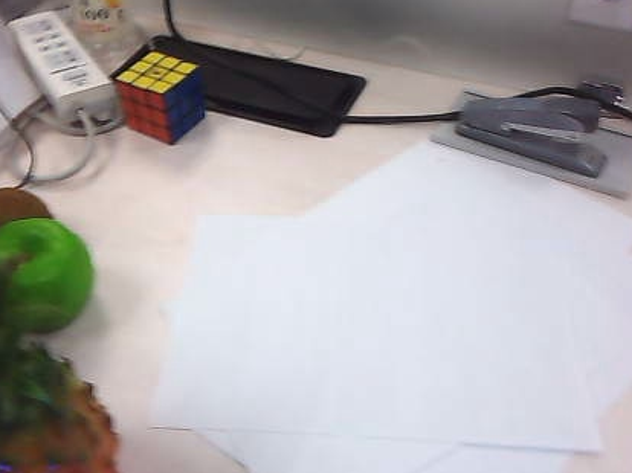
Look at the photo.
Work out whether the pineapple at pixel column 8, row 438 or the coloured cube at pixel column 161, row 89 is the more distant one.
coloured cube
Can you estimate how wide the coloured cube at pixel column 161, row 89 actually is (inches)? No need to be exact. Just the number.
3
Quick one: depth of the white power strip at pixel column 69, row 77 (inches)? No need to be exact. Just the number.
27
